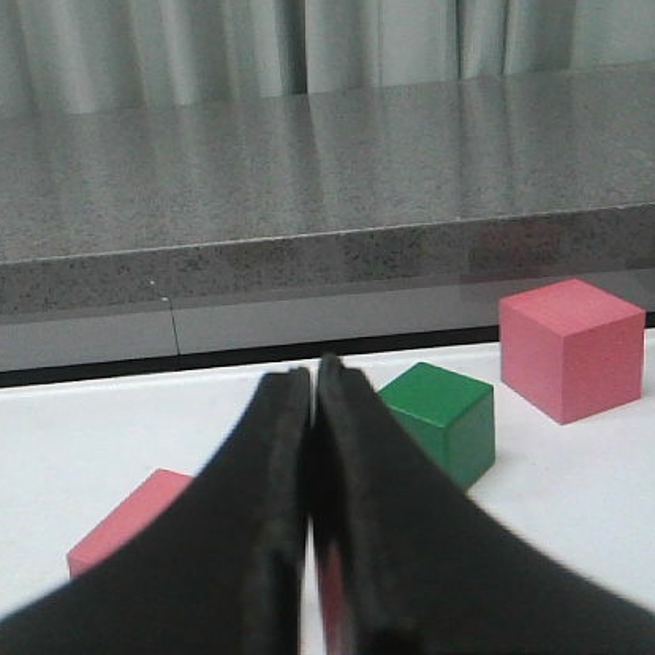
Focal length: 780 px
If the image is split into two equal columns numbered 0 and 1 from the right, which holds the pink cube @ (571,337), column 0 or column 1?
Answer: column 0
To bring the green cube @ (442,405) horizontally closer to the pink cube @ (571,337), is moving it leftward in the image the wrong way?
Answer: yes
Should a rope on the green cube @ (442,405) be pulled rightwards to centre it in the frame?
Answer: no
